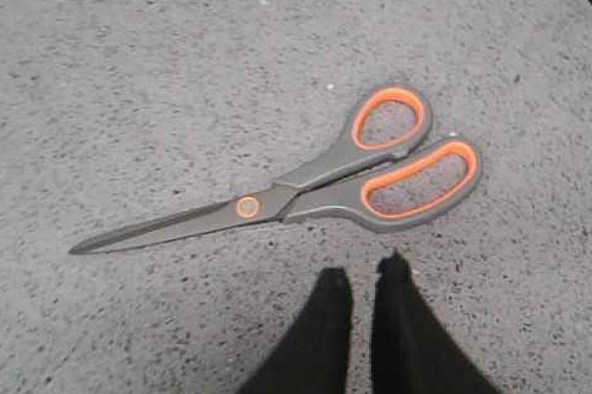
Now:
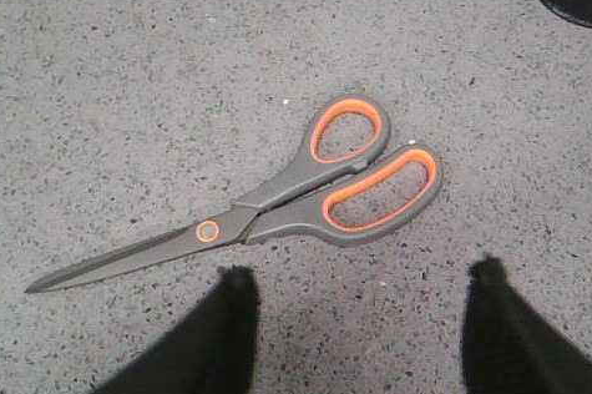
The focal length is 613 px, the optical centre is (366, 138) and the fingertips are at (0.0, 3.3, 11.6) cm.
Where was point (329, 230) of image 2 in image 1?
[366, 214]
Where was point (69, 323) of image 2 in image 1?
[108, 286]
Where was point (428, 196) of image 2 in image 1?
[465, 189]
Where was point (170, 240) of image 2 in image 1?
[210, 212]
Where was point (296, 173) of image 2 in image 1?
[336, 157]
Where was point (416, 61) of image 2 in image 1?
[462, 55]
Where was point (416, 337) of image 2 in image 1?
[446, 327]
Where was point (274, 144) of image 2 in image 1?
[316, 126]
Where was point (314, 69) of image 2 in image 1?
[360, 56]
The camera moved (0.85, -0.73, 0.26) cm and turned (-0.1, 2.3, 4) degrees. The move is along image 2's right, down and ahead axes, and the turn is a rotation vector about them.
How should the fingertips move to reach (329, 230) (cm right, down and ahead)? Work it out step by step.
Match in image 1: (366, 214)
Lens distortion: small
Without the rotation = (366, 214) rotated by (0.1, -2.3, -4) degrees = (347, 214)
Shift in x = 347 - 329 = 18 px
Pixels from centre = 347 - 366 = -19 px
Depth = (focal length * move right - pixels from centre * move ahead) / shift = (613 * 0.85 - (-19) * 0.26) / 18 = (521.05 - (-4.94)) / 18 = 525.99 / 18 = 29.2 cm
Right of the camera = (x - centre x) * depth / focal length = (329 - 366) * 29.2 / 613 = -1.8 cm
Down from the camera = (y - centre y) * depth / focal length = (230 - 138) * 29.2 / 613 = 4.4 cm
From the fingertips = (right, down, depth) - fingertips = (-1.8, 4.4, 29.2) - (0.0, 3.3, 11.6) = (-1.8, 1.1, 17.6) cm
Is that point where the fingertips would close? no
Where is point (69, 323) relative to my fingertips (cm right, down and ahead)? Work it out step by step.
Match in image 1: (108, 286)
Lens distortion: small
Without the rotation = (108, 286) rotated by (0.1, -2.3, -4) degrees = (90, 306)
Shift in x = 90 - 69 = 21 px
Pixels from centre = 90 - 366 = -276 px
Depth = (focal length * move right - pixels from centre * move ahead) / shift = (613 * 0.85 - (-276) * 0.26) / 21 = (521.05 - (-71.76)) / 21 = 592.81 / 21 = 28.2 cm
Right of the camera ≈ -13.5 cm
Down from the camera ≈ 8.4 cm
From the fingertips = (right, down, depth) - fingertips = (-13.5, 8.4, 28.2) - (0.0, 3.3, 11.6) = (-13.5, 5.1, 16.6) cm
Is that point where the fingertips would close? no
